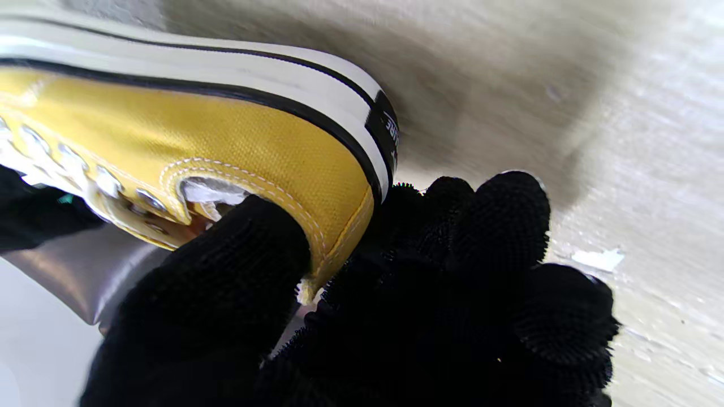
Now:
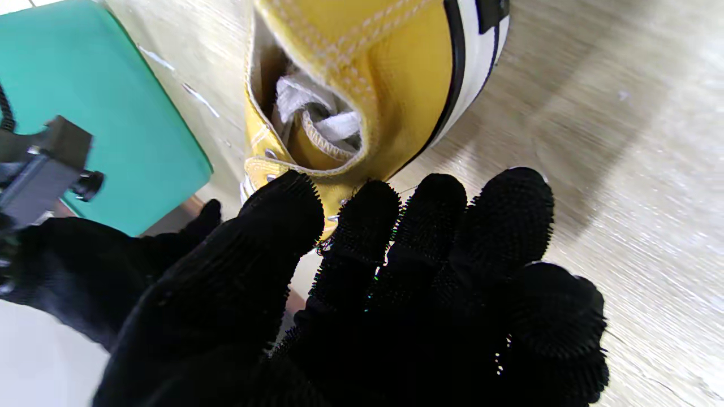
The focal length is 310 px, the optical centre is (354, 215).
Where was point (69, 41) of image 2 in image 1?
out of view
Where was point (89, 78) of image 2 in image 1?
out of view
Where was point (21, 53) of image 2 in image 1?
out of view
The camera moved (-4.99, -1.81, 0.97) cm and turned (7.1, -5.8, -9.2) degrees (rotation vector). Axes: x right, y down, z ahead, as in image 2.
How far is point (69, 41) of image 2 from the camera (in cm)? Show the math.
In image 1: out of view, so can't triangulate
Depth by eye ≈ 29.0 cm
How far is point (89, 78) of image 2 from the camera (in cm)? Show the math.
In image 1: out of view, so can't triangulate
Depth by eye ≈ 30.4 cm
